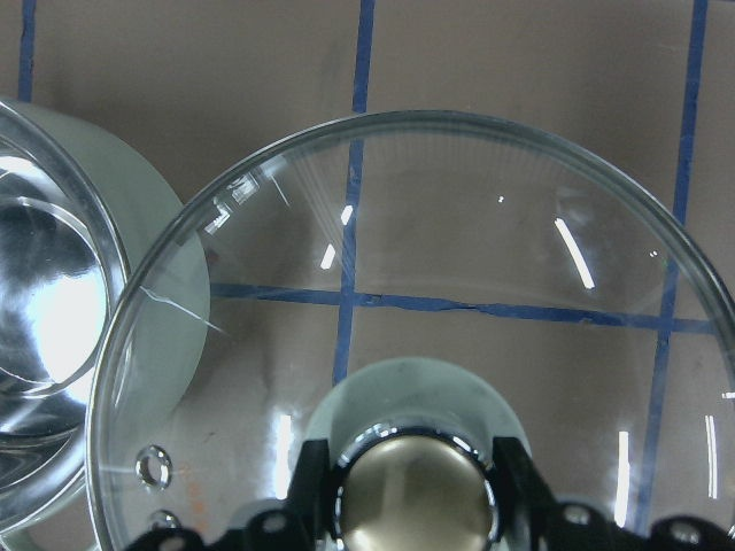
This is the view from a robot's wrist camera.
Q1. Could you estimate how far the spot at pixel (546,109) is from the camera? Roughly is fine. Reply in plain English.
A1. The photo places the spot at pixel (546,109) at a depth of 0.39 m.

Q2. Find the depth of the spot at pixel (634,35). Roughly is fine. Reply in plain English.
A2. The z-distance from the camera to the spot at pixel (634,35) is 0.39 m.

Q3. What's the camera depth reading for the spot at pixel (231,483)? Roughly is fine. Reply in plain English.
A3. Judging by eye, the spot at pixel (231,483) is 0.37 m from the camera.

